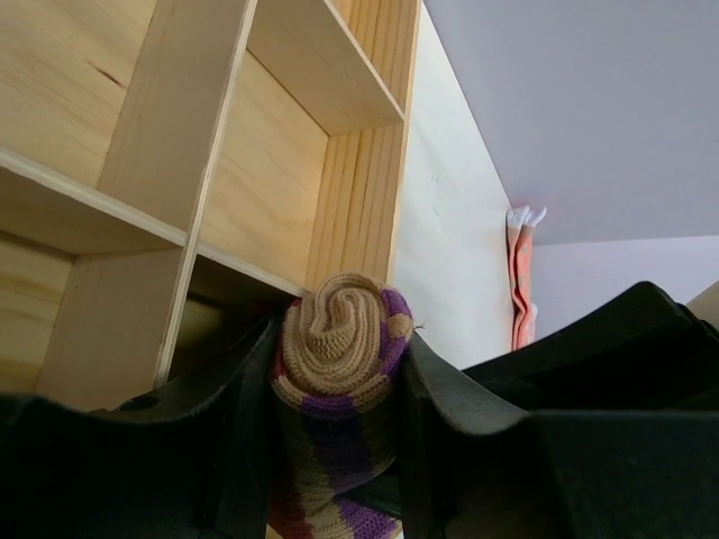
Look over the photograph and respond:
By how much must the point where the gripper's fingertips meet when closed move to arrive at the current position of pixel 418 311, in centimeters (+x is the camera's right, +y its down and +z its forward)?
(5.6, 1.5, 21.8)

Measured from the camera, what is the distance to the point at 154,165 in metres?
0.121

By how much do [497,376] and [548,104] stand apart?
468 millimetres

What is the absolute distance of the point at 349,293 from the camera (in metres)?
0.132

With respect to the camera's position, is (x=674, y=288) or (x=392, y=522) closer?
(x=392, y=522)

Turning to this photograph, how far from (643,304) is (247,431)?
0.132 m

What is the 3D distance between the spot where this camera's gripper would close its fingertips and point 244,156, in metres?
0.088

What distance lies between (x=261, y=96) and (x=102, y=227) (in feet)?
0.403

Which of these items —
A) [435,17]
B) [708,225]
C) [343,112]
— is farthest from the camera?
[708,225]

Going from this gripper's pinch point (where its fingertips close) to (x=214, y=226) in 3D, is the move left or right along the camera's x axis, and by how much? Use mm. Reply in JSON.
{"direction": "left", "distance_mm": 51}

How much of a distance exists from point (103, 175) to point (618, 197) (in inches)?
29.58

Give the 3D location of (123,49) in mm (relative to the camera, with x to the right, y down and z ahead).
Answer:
(-76, -72, 140)

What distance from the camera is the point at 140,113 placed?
0.133m

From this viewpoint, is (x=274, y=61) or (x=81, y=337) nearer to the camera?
(x=81, y=337)

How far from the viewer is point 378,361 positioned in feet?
0.375

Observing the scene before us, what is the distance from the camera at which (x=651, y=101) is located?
491 millimetres

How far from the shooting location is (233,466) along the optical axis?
0.257 ft

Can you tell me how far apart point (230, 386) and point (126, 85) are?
4.41 inches

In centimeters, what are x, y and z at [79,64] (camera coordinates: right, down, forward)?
(-8.2, -6.1, 12.8)

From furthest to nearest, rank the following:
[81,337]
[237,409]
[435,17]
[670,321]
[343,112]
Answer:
[435,17] → [343,112] → [670,321] → [81,337] → [237,409]

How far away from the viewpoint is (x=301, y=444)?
112 millimetres

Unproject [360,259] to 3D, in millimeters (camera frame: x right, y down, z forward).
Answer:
(1, -6, 211)

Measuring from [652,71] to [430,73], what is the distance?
0.240m

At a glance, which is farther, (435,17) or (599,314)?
(435,17)

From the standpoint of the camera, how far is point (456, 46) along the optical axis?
1.484 ft

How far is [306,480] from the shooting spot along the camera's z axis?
0.118m

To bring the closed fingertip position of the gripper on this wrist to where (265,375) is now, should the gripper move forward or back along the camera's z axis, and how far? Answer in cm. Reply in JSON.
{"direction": "back", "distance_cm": 4.0}
